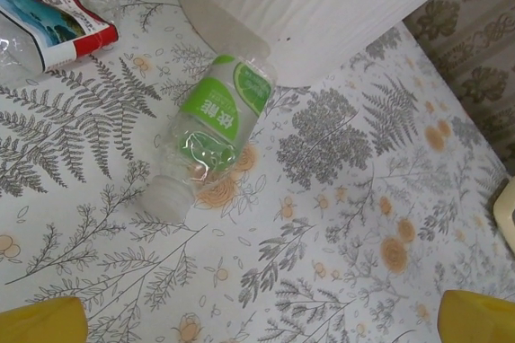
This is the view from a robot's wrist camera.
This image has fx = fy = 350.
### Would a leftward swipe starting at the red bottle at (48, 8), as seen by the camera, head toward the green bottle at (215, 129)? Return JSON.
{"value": "no"}

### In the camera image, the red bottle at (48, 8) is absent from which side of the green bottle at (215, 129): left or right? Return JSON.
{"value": "right"}

